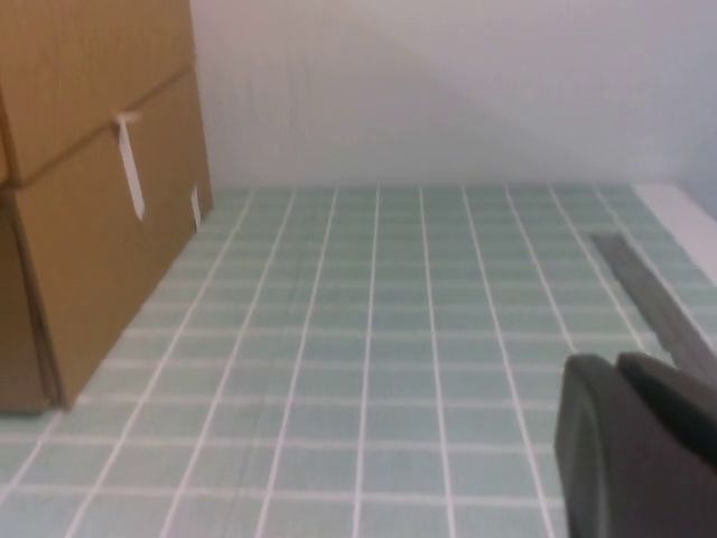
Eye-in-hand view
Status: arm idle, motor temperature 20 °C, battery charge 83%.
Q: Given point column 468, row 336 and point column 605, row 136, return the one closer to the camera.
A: point column 468, row 336
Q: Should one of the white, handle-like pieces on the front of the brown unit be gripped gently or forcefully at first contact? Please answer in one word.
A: Gently
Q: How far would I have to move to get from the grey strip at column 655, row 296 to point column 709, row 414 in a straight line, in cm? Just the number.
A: 49.1
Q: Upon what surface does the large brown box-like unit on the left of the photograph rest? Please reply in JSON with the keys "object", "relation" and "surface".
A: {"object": "brown box-like unit", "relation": "on", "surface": "green surface with a grid of pale lines"}
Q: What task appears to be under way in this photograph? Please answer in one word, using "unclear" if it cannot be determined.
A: Unclear
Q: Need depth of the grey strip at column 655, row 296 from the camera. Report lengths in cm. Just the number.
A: 53.4
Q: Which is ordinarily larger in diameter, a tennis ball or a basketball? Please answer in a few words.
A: A basketball
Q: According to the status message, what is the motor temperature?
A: 20 °C
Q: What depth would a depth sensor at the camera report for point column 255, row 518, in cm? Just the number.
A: 34.5
